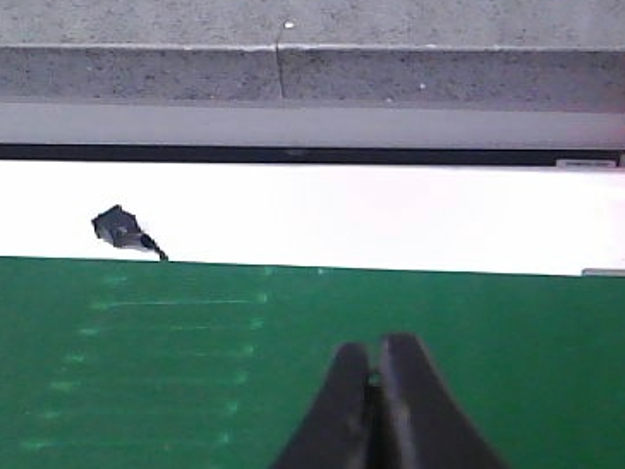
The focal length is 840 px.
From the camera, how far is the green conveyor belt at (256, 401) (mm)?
About 346 mm.
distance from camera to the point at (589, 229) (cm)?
About 50.4 cm from the camera.
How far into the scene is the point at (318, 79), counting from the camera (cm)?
Somewhere near 52.7 cm.
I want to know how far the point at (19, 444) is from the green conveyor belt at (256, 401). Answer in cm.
My estimate is 9.1 cm.
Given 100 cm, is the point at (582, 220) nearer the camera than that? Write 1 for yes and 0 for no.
1
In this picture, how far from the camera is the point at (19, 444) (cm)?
Roughly 34.3 cm.
